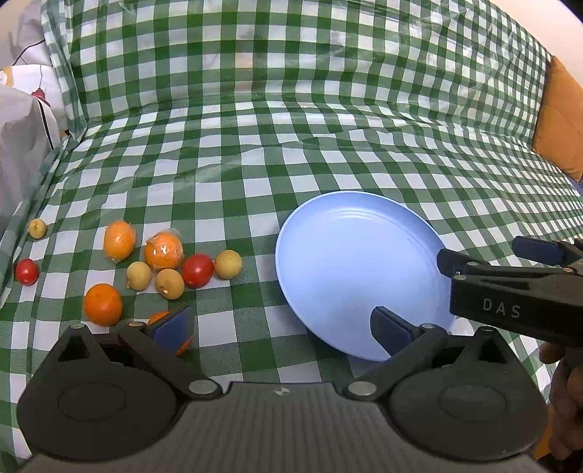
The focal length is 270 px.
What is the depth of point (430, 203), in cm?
36.0
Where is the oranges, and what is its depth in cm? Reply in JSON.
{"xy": [118, 242], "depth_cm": 23.2}
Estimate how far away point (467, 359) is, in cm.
6.2
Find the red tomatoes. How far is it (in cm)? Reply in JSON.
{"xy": [197, 269], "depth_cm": 23.2}
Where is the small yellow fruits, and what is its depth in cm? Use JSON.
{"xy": [228, 264], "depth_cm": 24.1}
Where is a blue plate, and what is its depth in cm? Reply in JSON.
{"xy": [346, 255], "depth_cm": 27.8}
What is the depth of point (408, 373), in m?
0.063
